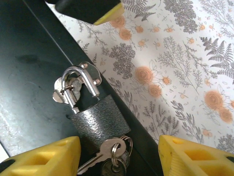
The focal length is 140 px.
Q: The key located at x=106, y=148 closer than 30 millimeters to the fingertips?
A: yes
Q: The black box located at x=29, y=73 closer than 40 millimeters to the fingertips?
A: no
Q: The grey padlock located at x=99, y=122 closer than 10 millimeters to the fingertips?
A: no
